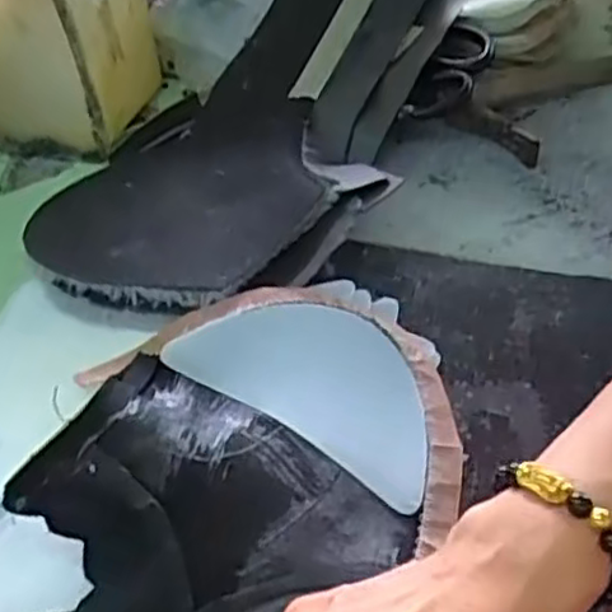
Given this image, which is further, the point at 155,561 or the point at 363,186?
the point at 363,186

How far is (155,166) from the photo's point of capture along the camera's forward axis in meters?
0.558

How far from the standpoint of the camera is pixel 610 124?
58.2cm

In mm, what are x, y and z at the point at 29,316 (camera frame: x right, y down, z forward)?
(-161, 6, 479)

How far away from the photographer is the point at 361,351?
0.441 meters

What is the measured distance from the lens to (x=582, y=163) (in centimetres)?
55.1

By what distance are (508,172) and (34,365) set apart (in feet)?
1.060

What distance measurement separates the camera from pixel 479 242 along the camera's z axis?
50.5 cm

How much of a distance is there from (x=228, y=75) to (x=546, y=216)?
0.245 meters

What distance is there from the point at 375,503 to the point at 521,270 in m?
0.177

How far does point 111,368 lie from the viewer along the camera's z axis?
17.19 inches

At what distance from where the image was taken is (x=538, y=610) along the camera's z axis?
0.894 feet

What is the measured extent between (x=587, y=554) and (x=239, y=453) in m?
0.165

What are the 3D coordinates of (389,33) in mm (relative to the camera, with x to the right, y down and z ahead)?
(61, -196, 585)

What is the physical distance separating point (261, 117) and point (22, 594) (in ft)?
1.097

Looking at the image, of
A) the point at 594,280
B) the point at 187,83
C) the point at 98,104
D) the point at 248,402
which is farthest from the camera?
the point at 187,83

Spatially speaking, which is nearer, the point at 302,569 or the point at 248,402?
the point at 302,569

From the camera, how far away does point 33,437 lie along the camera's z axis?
424 mm

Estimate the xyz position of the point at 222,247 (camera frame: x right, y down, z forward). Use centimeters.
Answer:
(-4.9, -3.5, 48.4)

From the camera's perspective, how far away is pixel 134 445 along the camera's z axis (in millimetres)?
364

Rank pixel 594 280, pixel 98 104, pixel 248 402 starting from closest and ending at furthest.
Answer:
1. pixel 248 402
2. pixel 594 280
3. pixel 98 104

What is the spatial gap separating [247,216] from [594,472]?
0.268 meters
